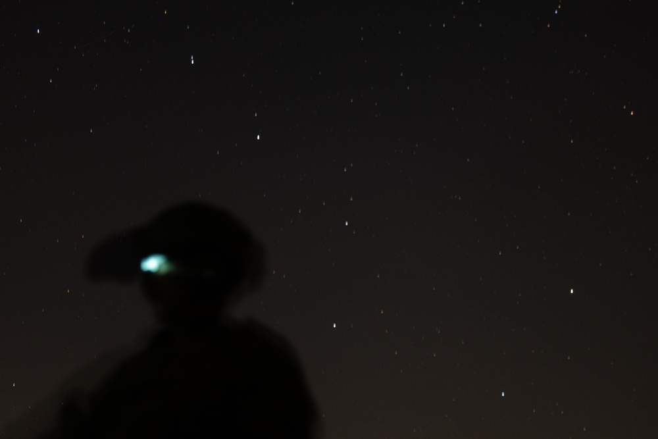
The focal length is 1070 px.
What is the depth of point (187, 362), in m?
2.178
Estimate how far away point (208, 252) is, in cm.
231.9
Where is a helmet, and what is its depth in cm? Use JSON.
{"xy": [183, 249], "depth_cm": 230.3}
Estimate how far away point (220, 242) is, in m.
2.331
